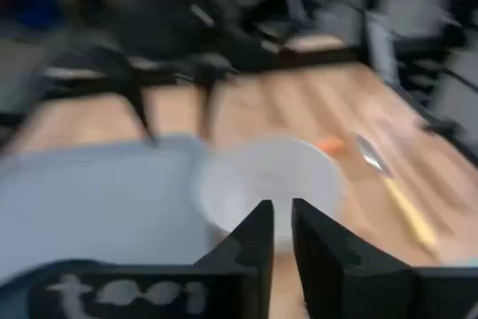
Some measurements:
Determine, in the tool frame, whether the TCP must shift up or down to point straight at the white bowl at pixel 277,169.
Down.

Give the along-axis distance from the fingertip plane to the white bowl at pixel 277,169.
~9.7in.

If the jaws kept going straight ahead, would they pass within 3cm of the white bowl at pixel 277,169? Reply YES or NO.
NO.

